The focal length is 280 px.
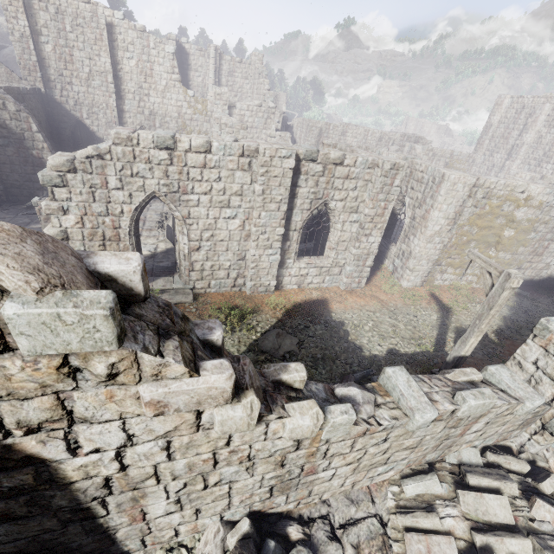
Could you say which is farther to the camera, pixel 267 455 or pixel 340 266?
pixel 340 266

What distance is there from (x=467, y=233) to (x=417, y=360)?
8.12 m

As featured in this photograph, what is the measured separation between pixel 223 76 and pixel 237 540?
39635 mm

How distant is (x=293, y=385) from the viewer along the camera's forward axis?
356 centimetres

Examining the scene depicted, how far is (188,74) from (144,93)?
34.0 ft

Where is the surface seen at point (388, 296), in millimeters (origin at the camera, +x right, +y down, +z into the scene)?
(5769, 1010, 14367)

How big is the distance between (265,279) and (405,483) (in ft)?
29.9

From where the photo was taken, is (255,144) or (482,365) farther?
(482,365)

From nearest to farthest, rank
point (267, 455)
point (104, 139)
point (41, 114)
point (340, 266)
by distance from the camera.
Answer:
point (267, 455), point (340, 266), point (41, 114), point (104, 139)

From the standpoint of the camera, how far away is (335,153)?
10773 mm

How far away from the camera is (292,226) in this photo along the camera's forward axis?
39.5 ft

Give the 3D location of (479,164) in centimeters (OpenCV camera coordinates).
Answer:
(2427, -1351, 3312)

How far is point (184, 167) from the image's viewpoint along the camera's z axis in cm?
968

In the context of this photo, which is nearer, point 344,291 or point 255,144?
point 255,144

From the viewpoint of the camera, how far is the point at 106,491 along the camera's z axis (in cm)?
276

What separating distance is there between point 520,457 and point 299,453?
5.40 m

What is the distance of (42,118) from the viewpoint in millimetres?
21906

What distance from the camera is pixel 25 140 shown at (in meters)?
15.8

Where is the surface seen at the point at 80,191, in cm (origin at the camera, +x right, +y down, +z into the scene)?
(-653, -284, 922)

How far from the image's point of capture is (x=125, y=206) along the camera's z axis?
9.83 metres

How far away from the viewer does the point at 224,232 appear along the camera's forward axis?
1138cm

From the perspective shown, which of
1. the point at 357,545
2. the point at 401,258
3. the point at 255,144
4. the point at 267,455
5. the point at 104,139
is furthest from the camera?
the point at 104,139

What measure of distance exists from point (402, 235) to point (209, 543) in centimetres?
1598
